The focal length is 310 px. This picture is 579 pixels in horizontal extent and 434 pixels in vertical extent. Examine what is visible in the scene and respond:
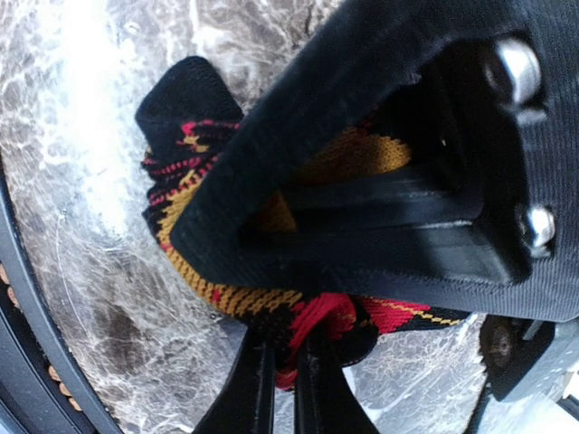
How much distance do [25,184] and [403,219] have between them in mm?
93

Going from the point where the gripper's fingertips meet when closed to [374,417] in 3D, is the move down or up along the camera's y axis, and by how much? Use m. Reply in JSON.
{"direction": "down", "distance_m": 0.076}

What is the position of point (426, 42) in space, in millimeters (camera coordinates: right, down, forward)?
(14, -16, 24)

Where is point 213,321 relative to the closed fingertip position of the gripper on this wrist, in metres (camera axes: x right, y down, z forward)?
(-0.022, 0.002, 0.011)

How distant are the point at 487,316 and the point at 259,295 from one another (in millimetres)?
91

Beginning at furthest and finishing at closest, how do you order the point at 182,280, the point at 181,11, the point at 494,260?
1. the point at 182,280
2. the point at 181,11
3. the point at 494,260

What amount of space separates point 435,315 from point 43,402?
146 mm

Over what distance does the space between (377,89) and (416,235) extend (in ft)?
0.108

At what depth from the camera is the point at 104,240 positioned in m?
0.075

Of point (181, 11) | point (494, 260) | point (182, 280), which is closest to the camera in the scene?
point (494, 260)

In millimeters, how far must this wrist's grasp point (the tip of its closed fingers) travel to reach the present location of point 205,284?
26

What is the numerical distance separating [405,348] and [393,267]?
9.9cm

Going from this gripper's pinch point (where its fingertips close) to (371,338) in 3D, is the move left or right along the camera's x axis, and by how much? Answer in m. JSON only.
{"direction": "right", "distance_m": 0.026}

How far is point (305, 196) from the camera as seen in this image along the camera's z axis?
0.222ft

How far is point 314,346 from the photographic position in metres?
0.061

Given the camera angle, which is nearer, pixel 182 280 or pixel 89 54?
pixel 89 54

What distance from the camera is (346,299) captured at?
3.01 inches

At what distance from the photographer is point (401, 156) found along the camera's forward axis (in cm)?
7.3

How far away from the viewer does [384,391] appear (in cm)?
13.1

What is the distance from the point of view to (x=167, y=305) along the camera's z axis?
0.086 metres

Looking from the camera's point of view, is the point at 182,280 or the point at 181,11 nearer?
the point at 181,11

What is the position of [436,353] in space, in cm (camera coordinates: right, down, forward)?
(8.0, 6.9, 13.5)

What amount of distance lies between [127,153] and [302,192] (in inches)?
1.79

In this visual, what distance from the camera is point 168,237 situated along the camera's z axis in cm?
6.2

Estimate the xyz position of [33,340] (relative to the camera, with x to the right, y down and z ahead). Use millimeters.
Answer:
(-88, 44, 80)

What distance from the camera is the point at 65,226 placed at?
0.071 m

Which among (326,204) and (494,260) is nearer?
(494,260)
